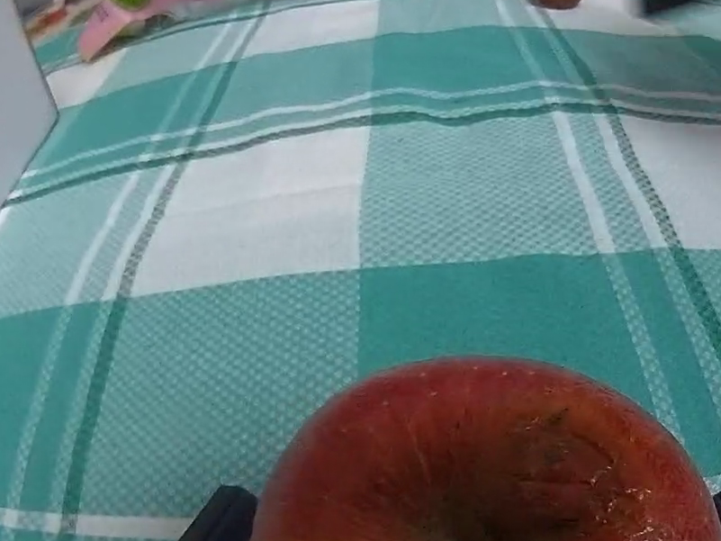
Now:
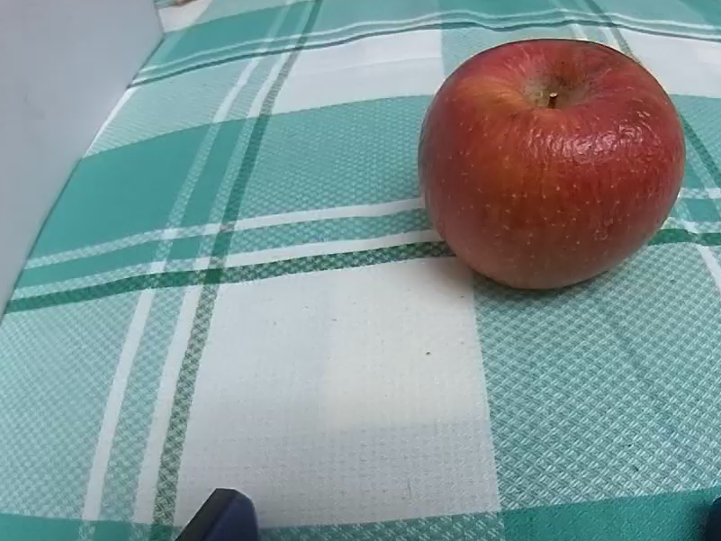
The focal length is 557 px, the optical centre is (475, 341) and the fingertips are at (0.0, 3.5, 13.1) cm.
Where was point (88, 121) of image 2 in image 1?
out of view
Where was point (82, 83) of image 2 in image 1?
out of view
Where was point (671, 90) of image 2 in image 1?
[695, 246]
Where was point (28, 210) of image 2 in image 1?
out of view
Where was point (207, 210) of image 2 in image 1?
[47, 484]
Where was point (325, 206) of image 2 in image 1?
[178, 513]
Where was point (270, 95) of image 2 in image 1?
[135, 256]
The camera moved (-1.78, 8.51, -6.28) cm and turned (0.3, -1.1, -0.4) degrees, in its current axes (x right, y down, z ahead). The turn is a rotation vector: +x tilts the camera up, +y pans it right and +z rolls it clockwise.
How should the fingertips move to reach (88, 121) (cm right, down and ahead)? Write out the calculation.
Same point in image 1: out of view, so can't triangulate
Depth ~ 21.8 cm
Right of the camera ~ -19.9 cm
Down from the camera ~ -11.3 cm
From the fingertips = (right, down, depth) - fingertips = (-19.9, -11.3, 21.8) - (0.0, 3.5, 13.1) = (-19.9, -14.8, 8.7) cm
Between the fingers? no
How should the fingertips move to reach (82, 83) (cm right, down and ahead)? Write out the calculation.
Same point in image 1: out of view, so can't triangulate
Depth ~ 20.7 cm
Right of the camera ~ -19.9 cm
Down from the camera ~ -13.1 cm
From the fingertips = (right, down, depth) - fingertips = (-19.9, -13.1, 20.7) - (0.0, 3.5, 13.1) = (-19.9, -16.6, 7.6) cm
Between the fingers? no
